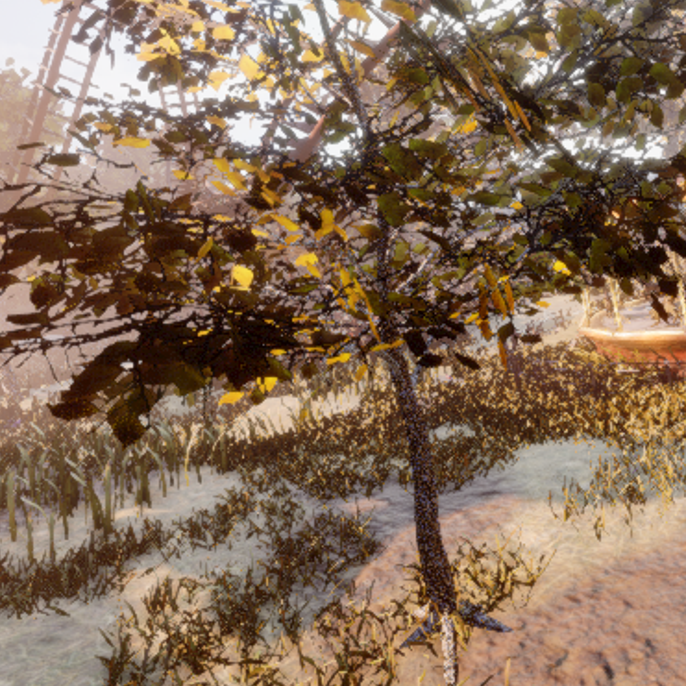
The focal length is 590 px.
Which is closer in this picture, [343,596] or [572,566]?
[572,566]

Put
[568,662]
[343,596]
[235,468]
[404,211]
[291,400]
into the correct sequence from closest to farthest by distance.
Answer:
[404,211], [568,662], [343,596], [235,468], [291,400]

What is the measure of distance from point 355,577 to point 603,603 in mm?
2754

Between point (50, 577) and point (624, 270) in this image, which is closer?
point (624, 270)

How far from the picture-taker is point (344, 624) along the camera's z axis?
6156 mm

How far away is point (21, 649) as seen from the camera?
21.5 ft

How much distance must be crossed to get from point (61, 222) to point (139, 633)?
502 centimetres

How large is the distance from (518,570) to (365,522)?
226 centimetres

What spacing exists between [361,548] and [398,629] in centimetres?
222

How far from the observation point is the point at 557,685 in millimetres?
4669

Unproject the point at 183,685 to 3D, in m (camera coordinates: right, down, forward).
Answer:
(-1.34, 2.97, 5.63)

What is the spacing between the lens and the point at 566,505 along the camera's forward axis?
7.33 metres

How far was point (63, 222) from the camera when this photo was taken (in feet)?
10.2

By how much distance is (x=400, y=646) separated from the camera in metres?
5.61

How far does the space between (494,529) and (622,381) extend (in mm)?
10841

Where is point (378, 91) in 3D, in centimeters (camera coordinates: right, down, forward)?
(374, -2525, 5753)

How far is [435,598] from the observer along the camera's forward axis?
5.68 metres

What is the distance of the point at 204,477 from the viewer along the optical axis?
12179mm

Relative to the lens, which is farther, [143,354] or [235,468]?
[235,468]

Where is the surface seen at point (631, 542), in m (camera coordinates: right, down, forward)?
(3.15, 2.15, 6.24)

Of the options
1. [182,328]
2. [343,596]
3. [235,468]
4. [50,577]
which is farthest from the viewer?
[235,468]

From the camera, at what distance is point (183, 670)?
5848mm

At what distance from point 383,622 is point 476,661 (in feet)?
3.60
